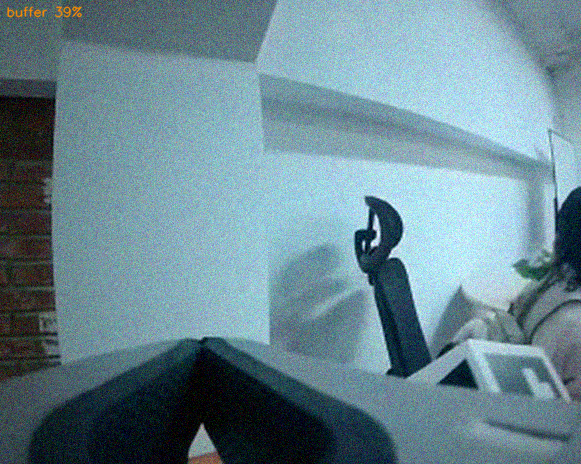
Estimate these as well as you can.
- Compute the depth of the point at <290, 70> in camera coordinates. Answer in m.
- 0.722 meters.
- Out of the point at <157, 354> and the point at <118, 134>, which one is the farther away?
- The point at <118, 134>.
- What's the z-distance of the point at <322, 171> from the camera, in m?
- 1.015 meters.
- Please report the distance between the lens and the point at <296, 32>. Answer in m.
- 0.737 meters.
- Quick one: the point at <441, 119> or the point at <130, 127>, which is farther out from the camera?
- The point at <441, 119>.
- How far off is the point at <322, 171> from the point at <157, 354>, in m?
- 0.966 meters.
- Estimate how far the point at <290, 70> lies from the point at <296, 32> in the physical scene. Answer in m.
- 0.133 meters.
